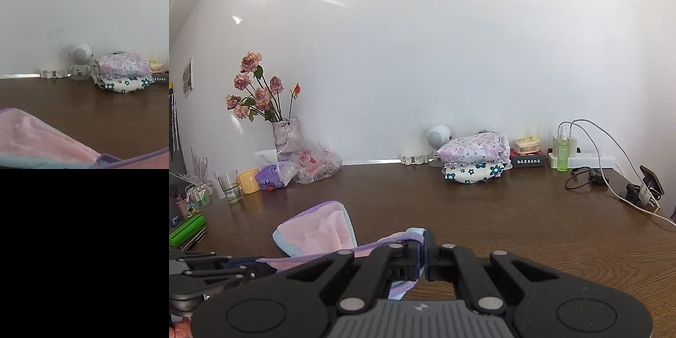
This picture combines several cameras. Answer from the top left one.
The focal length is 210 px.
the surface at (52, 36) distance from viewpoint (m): 0.787
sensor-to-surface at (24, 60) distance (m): 0.800
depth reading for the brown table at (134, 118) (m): 0.447
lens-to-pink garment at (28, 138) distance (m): 0.320
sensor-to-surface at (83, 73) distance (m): 0.774
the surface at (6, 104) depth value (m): 0.511
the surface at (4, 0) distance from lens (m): 0.729
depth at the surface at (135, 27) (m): 0.804
